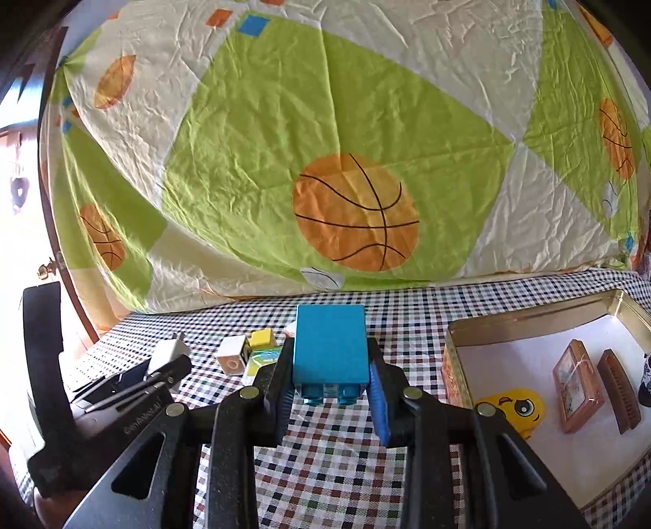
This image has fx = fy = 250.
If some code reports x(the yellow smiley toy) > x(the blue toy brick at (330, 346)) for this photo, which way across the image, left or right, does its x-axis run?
Right
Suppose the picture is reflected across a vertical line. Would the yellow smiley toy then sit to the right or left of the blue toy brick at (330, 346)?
Left
